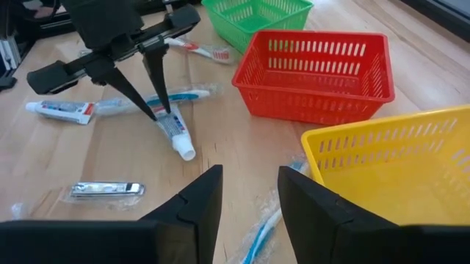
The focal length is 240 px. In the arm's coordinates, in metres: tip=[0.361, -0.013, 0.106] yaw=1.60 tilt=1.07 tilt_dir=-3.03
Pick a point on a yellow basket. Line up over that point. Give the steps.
Yellow basket: pixel (400, 172)
Where the gripper would land: (267, 246)
Offset right in the picture ≈ 0.128 m
Offset up in the picture ≈ 0.057 m
Picture right, in the arm's axes = (cos(yaw), sin(yaw)) = (cos(1.60), sin(1.60)) = (-0.029, 1.000)
Picture up, in the arm's axes = (-sin(yaw), cos(yaw)) = (-1.000, -0.029)
Move = offset right · picture right + offset up · picture up = 0.128 · (-0.029, 1.000) + 0.057 · (-1.000, -0.029) = (-0.061, 0.126) m
Goal = tip + move = (0.361, -0.013) + (-0.061, 0.126) = (0.300, 0.113) m
Distance to move = √((-0.061)² + 0.126²) = 0.140 m
Already lined up (within 0.02 m)? 0.140 ≥ 0.02, so no
